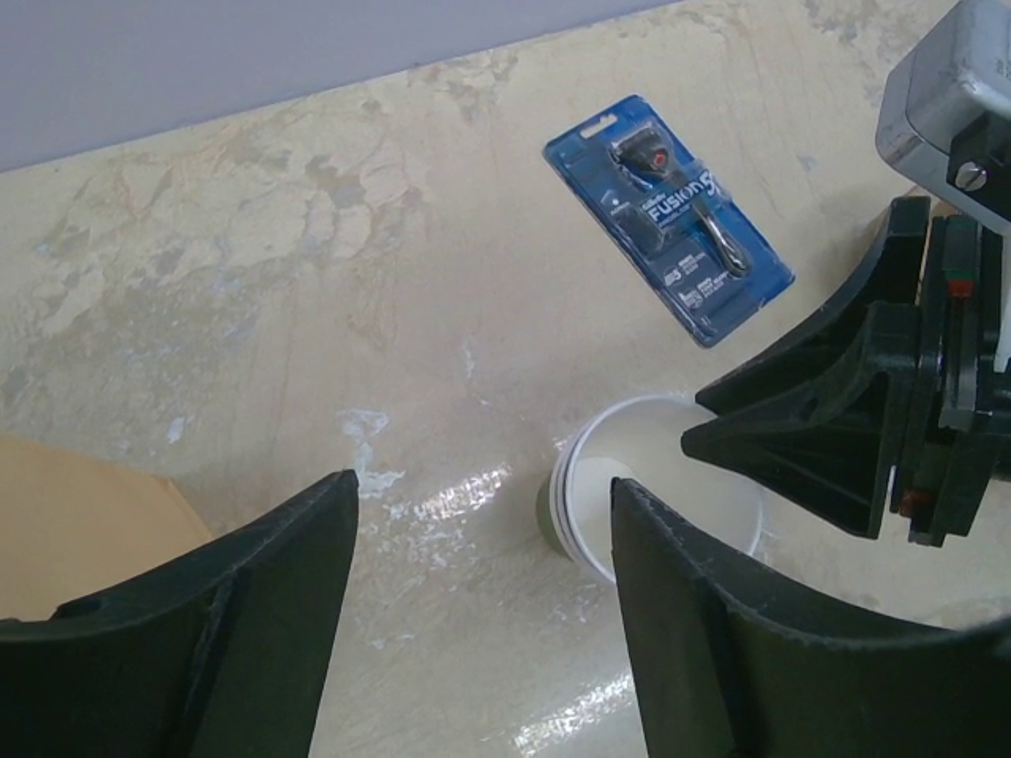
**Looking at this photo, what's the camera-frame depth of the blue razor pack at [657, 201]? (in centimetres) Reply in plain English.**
From where the picture was taken, the blue razor pack at [657, 201] is about 44.4 cm away.

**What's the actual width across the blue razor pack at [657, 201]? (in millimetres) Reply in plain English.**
For the blue razor pack at [657, 201], the width is 87 mm.

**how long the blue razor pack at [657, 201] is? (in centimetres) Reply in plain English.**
The object referred to as the blue razor pack at [657, 201] is roughly 19.7 cm long.

